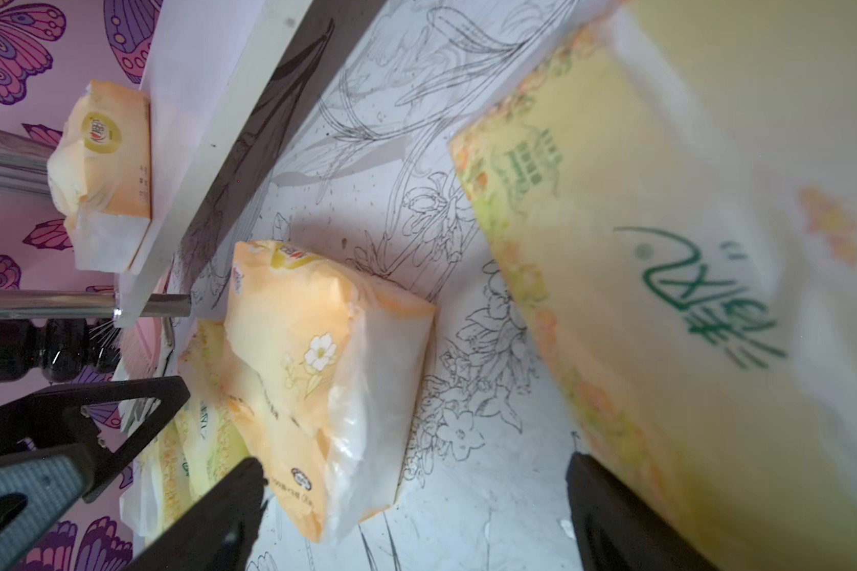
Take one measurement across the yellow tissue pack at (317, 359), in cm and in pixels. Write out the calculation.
Real size ≈ 10.4 cm
Endpoints: (286, 511), (338, 263)
Size in pixels = sqrt((338 - 286)^2 + (511 - 263)^2) = 253 px
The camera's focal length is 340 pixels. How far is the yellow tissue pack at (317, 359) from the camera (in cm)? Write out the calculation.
Distance = focal length * real size / size in pixels = 340 * 10.4 / 253 = 14.0 cm
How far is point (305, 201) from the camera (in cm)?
24.0
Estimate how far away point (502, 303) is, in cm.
13.3
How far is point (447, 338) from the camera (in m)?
0.150
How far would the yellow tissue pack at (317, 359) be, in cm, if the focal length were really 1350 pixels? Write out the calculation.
Distance = focal length * real size / size in pixels = 1350 * 10.4 / 253 = 55.5 cm
